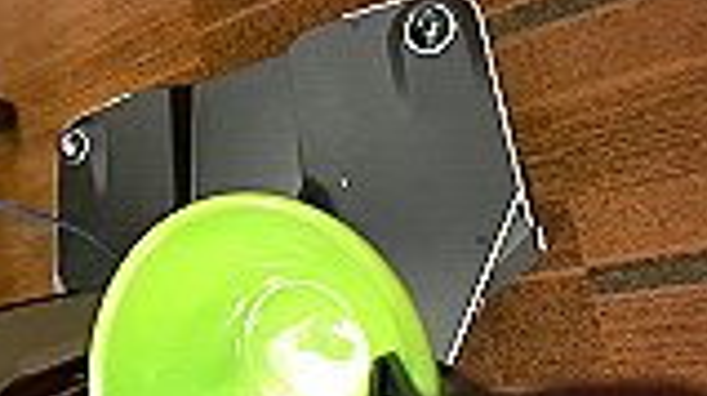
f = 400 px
The spot at pixel (526, 353) — depth? -> Around 647 mm
What's the z-distance of the spot at pixel (460, 291) from the camera? -> Around 385 mm
If I'm looking through this camera, how far away is the spot at pixel (455, 126)? -> Around 418 mm
